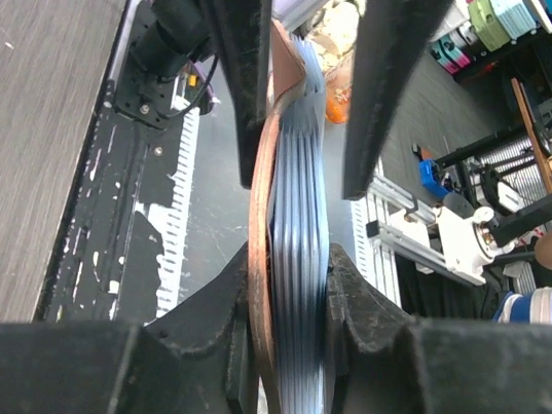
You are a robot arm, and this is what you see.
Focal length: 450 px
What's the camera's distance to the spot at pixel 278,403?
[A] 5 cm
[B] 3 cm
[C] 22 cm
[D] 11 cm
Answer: D
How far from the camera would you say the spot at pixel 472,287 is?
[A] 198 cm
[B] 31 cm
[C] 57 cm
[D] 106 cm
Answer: D
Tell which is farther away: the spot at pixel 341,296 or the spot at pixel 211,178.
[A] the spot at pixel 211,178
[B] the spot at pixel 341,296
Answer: A
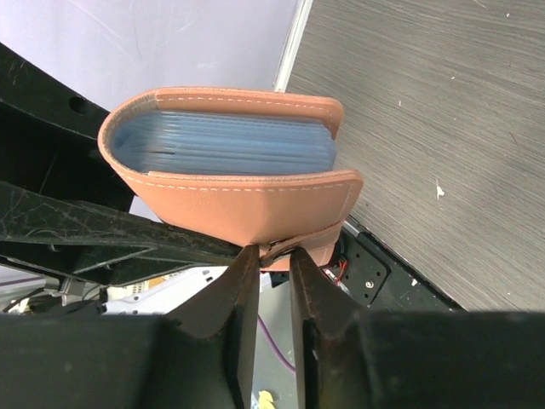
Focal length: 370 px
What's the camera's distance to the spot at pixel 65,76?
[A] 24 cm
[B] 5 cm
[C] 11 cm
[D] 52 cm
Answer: D
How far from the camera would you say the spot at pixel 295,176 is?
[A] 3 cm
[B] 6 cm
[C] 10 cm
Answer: C
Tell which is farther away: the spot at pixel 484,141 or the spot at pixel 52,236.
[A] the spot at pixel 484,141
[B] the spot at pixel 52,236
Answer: A
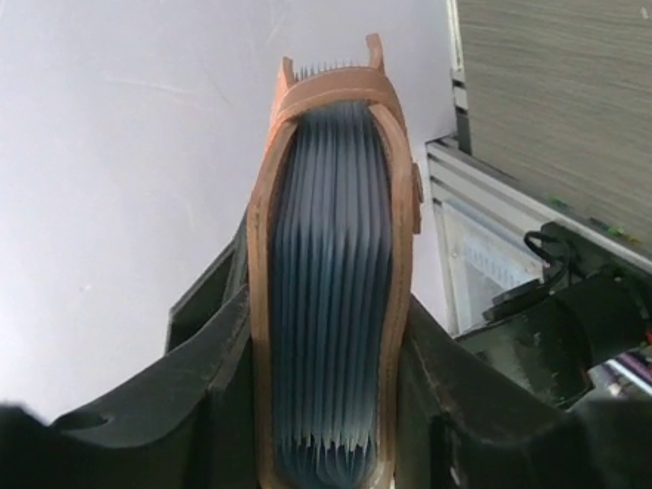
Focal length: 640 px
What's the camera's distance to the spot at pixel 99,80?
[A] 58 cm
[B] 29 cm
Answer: A
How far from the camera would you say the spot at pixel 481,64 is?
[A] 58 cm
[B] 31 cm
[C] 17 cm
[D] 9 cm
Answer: A
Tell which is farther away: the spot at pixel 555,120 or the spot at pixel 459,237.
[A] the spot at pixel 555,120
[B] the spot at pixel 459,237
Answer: B
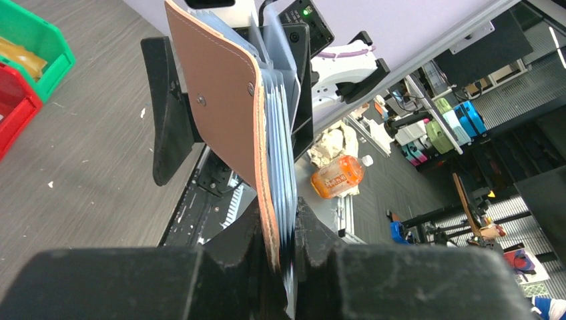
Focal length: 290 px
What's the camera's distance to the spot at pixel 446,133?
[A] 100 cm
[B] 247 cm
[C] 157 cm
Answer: A
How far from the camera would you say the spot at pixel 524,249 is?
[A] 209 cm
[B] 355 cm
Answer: A
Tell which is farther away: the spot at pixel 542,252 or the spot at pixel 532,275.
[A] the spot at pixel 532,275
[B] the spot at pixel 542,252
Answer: B
